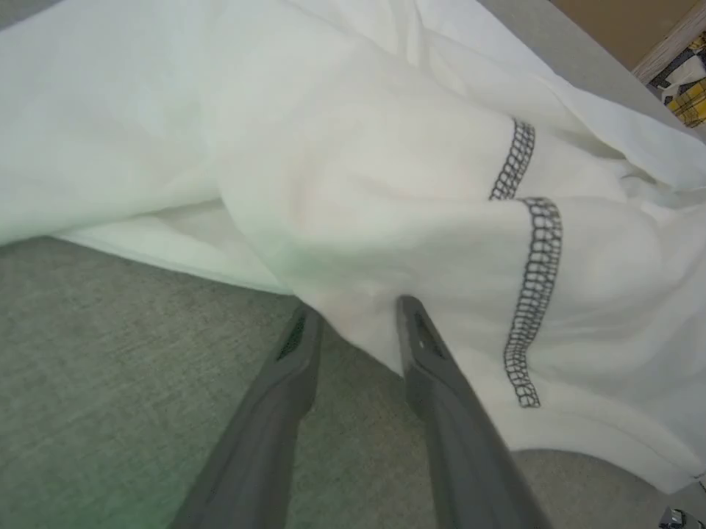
What is the depth value of point <179, 424> (m)? 0.092
Find the depth of point <401, 446>. In m, please. 0.111
depth of point <232, 326>
In m, please. 0.107
how far point <232, 326> from point <179, 424>
In m, please. 0.029
nearer the camera? point <413, 435> or point <20, 20> point <413, 435>
